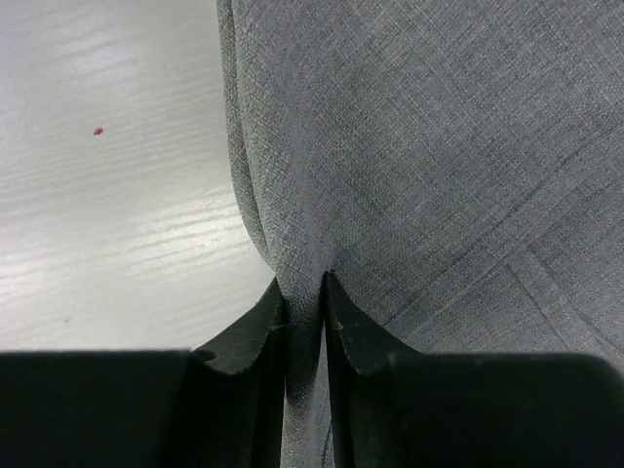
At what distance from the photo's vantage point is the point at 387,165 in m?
0.134

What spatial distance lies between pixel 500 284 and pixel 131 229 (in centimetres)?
14.4

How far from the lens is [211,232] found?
0.146 meters

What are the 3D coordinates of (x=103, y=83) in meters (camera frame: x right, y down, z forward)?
(-0.071, -0.052, 0.130)

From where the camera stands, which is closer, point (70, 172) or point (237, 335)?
point (237, 335)

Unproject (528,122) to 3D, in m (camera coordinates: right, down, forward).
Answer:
(0.076, -0.039, 0.131)

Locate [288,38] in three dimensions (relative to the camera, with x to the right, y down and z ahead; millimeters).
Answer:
(-7, -60, 115)

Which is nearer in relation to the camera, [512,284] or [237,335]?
[237,335]

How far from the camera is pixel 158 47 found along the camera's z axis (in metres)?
0.126

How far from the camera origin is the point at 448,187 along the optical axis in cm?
13.6

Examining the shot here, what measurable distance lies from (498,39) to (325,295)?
10.1 cm

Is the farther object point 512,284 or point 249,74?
point 512,284

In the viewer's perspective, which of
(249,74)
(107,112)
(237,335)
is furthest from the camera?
(107,112)

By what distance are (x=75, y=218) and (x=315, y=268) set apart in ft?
0.312

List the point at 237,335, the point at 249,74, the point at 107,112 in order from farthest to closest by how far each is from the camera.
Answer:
the point at 107,112 → the point at 249,74 → the point at 237,335

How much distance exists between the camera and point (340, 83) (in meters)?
0.125

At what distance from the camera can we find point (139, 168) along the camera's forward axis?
0.455 ft

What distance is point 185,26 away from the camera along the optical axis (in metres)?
0.124

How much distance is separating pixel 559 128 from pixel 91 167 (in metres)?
0.168

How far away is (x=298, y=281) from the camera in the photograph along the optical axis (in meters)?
0.123

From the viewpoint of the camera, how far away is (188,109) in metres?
0.132

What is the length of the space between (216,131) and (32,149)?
69 millimetres
